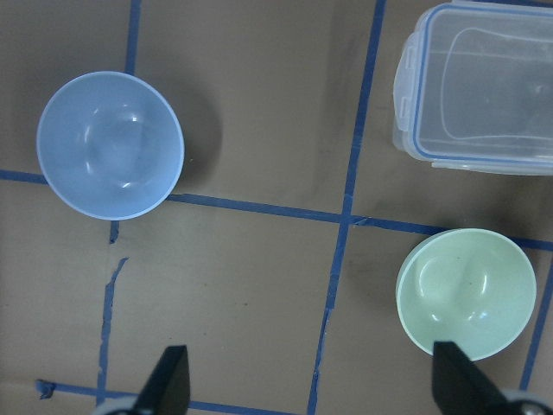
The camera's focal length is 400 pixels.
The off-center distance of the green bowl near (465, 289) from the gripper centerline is 192 millimetres right.
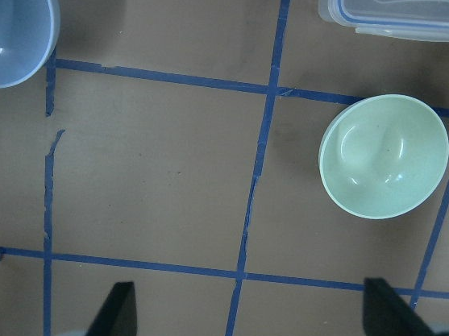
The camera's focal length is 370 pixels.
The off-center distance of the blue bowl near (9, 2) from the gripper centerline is 232 millimetres left.
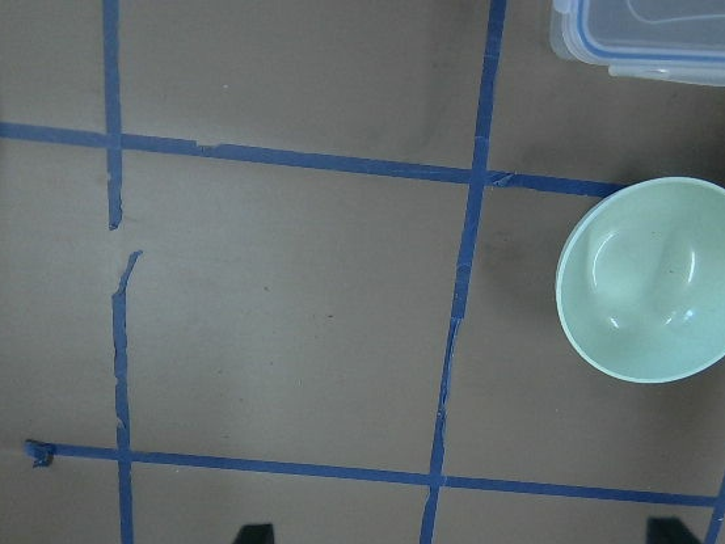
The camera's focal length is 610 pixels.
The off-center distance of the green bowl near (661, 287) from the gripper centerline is 167 millimetres right.
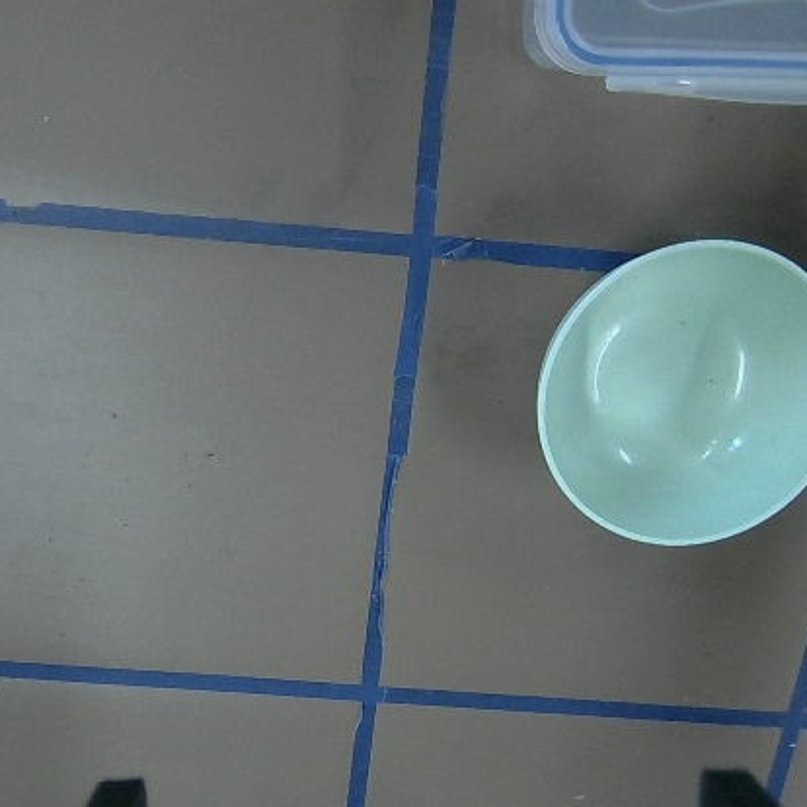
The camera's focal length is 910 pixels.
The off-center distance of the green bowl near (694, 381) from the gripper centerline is 154 millimetres right.
